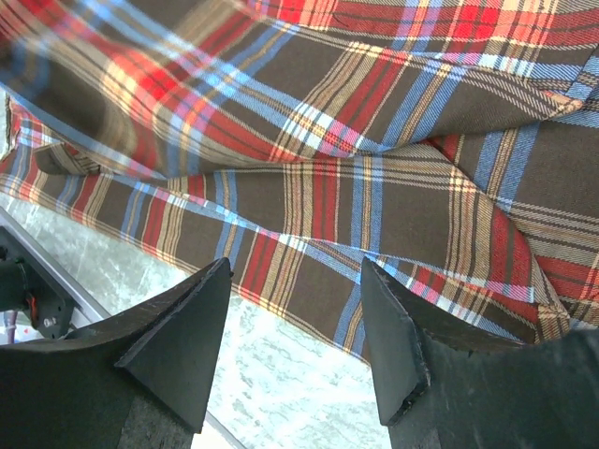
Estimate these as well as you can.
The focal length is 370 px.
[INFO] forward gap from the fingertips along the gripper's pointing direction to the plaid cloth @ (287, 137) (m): 0.098
